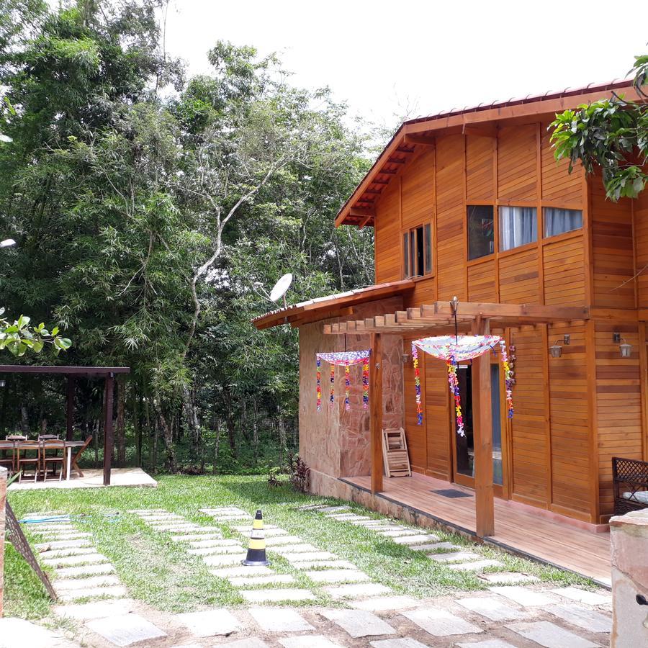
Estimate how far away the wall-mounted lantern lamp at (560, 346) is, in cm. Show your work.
Endpoints: (568, 333), (551, 356)
Actual span ~ 35.4 cm
Apparent span = sqrt((568 - 551)**2 + (356 - 333)**2) = 29 px
Focal length ~ 630 px
Depth = focal length * actual span / apparent span = 630 * 35.4 / 29 = 769.0 cm
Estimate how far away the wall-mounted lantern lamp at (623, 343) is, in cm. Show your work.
Endpoints: (615, 332), (629, 357)
Actual span ~ 33.9 cm
Apparent span = sqrt((629 - 615)**2 + (357 - 332)**2) = 29 px
Depth = focal length * actual span / apparent span = 630 * 33.9 / 29 = 736.4 cm
